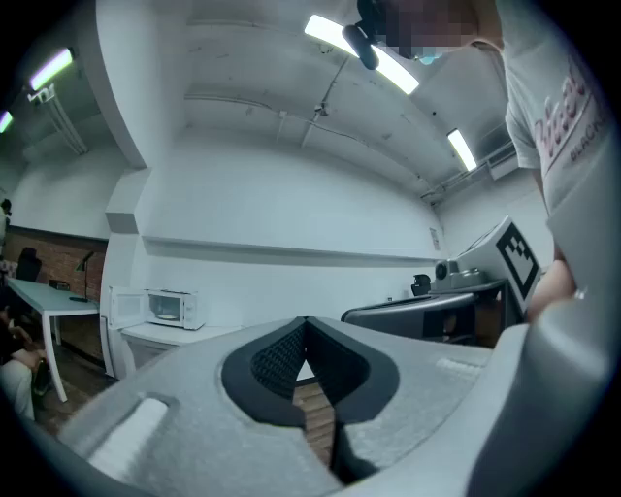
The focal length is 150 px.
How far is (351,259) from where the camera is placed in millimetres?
1904

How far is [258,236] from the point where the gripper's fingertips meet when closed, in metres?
1.382

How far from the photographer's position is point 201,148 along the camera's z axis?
1.393 meters

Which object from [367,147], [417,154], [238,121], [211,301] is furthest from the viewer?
[417,154]

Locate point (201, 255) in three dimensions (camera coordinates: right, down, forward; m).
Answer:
(-1.071, 0.090, 1.269)

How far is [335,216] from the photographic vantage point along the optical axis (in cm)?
182.7

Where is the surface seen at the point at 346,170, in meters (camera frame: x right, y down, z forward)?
(0.631, -1.270, 2.231)

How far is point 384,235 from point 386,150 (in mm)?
1539

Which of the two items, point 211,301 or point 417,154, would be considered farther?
point 417,154

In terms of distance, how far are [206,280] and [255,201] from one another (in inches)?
37.25

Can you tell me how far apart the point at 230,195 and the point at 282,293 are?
117.1 centimetres

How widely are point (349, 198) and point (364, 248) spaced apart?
30.27 inches

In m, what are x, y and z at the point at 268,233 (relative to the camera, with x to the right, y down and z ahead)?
(-0.407, -0.134, 1.435)

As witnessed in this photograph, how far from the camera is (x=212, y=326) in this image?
101.2cm

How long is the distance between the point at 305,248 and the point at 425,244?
2.709 meters

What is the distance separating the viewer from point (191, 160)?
4.298ft

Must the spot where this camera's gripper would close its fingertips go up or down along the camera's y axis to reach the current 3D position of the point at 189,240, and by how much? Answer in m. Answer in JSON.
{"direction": "up", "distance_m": 0.113}

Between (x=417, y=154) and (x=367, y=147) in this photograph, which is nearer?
(x=367, y=147)

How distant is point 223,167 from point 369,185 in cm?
223.6

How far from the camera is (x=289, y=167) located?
1791 mm

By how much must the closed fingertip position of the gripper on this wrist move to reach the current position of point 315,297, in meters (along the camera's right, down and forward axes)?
(0.070, 0.516, 1.474)

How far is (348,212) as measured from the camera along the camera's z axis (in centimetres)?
194.9

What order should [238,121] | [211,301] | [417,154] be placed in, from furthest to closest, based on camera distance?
[417,154] → [238,121] → [211,301]

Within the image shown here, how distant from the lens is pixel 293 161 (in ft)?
6.072

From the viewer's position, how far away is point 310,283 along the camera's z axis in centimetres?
161.0

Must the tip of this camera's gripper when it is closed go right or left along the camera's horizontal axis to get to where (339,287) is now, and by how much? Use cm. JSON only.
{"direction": "right", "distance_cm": 36.0}
